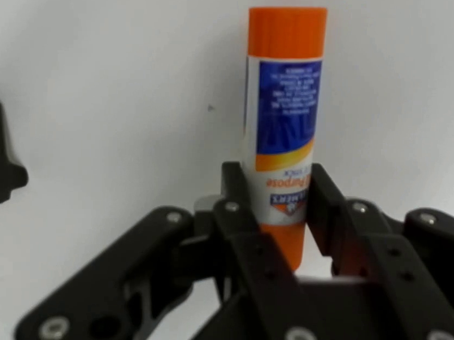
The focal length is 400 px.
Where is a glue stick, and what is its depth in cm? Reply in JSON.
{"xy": [286, 28], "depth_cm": 12.9}
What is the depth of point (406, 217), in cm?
12.2
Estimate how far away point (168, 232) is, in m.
0.11
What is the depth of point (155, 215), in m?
0.12
